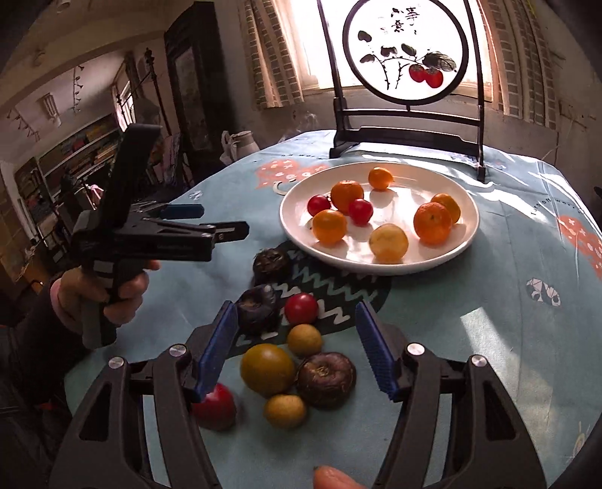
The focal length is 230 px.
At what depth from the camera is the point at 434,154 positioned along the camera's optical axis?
0.443 m

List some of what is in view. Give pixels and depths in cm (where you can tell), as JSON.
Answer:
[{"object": "pale yellow fruit", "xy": [388, 243], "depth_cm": 20.1}, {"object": "red tomato", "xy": [301, 309], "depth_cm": 18.3}, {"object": "yellow-green fruit", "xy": [267, 369], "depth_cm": 13.5}, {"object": "round painted screen", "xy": [406, 53]}, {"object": "white jug", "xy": [243, 145], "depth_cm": 105.6}, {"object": "white oval plate", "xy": [297, 230]}]

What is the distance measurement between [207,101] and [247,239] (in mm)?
1518

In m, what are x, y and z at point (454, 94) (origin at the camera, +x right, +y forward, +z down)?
(0.699, 0.690, -0.673)

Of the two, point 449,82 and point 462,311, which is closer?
point 462,311

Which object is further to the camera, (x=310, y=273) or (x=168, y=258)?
(x=310, y=273)

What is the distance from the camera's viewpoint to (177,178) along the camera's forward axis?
1784mm

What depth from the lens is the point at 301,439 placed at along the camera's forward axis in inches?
4.52

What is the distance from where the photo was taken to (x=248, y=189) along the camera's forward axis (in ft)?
1.424

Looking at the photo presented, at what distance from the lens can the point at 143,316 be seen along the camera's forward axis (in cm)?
22.8

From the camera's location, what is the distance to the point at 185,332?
0.205m

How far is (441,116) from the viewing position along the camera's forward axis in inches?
14.51

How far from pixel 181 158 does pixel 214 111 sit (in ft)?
2.070

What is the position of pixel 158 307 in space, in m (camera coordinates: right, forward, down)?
(-0.171, 0.239, 0.076)

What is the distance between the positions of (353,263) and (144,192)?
3.663 m

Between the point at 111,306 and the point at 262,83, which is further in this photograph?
the point at 262,83

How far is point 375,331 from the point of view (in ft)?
0.289

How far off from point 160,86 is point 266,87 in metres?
1.408
